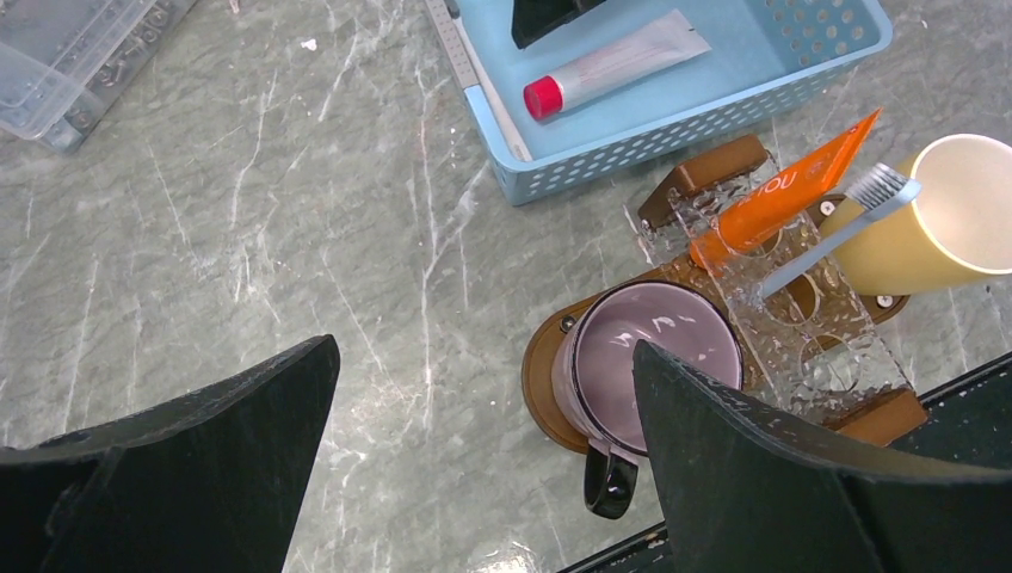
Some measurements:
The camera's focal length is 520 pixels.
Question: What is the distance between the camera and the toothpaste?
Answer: around 0.261 m

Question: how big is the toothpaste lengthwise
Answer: around 0.111 m

